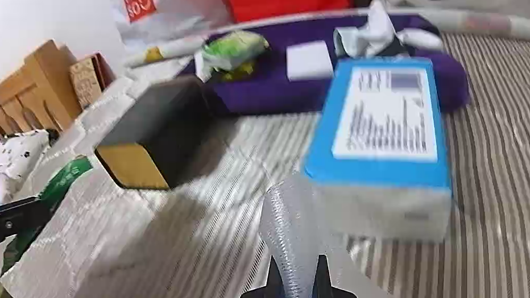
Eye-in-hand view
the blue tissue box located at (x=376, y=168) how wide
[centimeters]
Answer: Around 8.5 centimeters, I'd say.
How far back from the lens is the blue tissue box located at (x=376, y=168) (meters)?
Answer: Around 0.178 meters.
